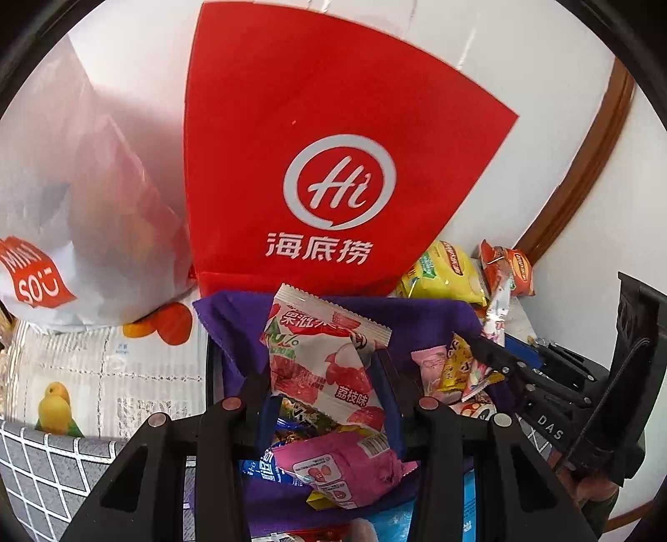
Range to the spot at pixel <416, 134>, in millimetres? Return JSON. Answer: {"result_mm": 147}
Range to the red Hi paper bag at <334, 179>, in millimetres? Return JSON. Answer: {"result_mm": 173}
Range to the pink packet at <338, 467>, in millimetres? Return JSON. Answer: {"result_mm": 142}
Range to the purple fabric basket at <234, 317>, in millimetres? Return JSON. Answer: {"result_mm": 231}
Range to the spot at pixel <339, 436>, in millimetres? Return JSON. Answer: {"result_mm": 156}
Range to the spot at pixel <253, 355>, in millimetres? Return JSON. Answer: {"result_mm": 234}
